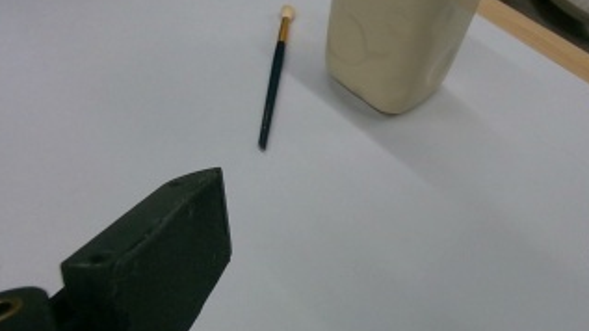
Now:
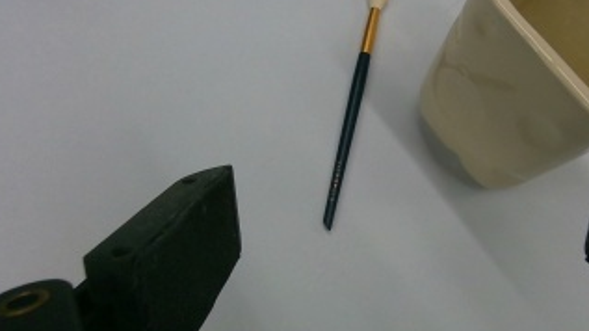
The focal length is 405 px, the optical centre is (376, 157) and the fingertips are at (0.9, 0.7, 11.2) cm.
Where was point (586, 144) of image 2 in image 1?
[434, 20]
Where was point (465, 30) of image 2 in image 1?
out of view
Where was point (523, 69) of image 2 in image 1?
out of view
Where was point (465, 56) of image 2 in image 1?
out of view
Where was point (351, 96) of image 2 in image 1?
[273, 68]
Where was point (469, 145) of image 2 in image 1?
[366, 76]
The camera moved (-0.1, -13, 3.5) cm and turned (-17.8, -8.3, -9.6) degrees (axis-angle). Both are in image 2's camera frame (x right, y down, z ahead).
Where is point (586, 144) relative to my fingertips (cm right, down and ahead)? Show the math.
Same point in image 1: (434, 20)
Lens distortion: small
Without the rotation = (434, 20) rotated by (17.8, 8.3, 9.6) degrees = (551, -131)
Shift in y = -131 - 144 = -275 px
Pixels from centre = -131 - 157 = -288 px
Depth = (focal length · move down - pixels from centre · move ahead) / shift = (405 · (-13) - (-288) · 3.5) / (-275) = (-5265 - (-1008)) / (-275) = -4257 / (-275) = 15.5 cm
Right of the camera = (x - centre x) · depth / focal length = (586 - 376) · 15.5 / 405 = 8.0 cm
Down from the camera = (y - centre y) · depth / focal length = (144 - 157) · 15.5 / 405 = -0.5 cm
Offset = (right, down, depth) - fingertips = (8.0, -0.5, 15.5) - (0.9, 0.7, 11.2) = (7.1, -1.2, 4.3) cm
Between the fingers? no
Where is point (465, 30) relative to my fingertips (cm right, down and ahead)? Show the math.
Same point in image 1: out of view, so can't triangulate
Depth by eye ≈ 16.6 cm
Right of the camera = (x - centre x) · depth / focal length = (465 - 376) · 16.6 / 405 = 3.6 cm
Down from the camera = (y - centre y) · depth / focal length = (30 - 157) · 16.6 / 405 = -5.2 cm
Offset = (right, down, depth) - fingertips = (3.6, -5.2, 16.6) - (0.9, 0.7, 11.2) = (2.7, -5.9, 5.4) cm
Between the fingers? no
